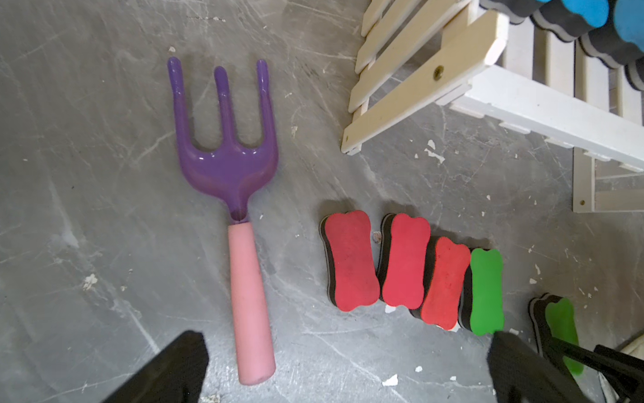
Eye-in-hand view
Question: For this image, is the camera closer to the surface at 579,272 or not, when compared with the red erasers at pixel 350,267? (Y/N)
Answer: N

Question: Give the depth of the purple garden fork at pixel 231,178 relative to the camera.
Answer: The camera is 23.2 cm from the purple garden fork at pixel 231,178.

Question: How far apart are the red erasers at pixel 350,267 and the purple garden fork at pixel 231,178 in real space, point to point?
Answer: Close to 11.2 cm.

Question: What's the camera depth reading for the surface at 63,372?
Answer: 21.1 cm or so.

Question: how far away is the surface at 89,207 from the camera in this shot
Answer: Approximately 21.8 cm.

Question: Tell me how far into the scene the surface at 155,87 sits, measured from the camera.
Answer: Depth: 23.1 cm.

